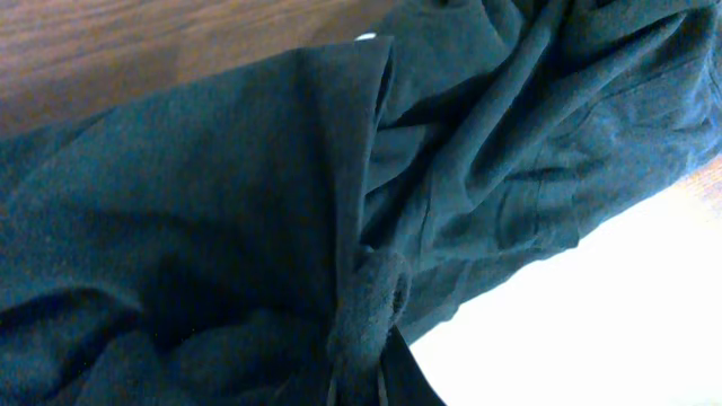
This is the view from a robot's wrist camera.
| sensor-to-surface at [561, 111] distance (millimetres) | 168 |
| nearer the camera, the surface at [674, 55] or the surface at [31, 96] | surface at [31, 96] |
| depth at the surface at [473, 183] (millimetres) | 163 |
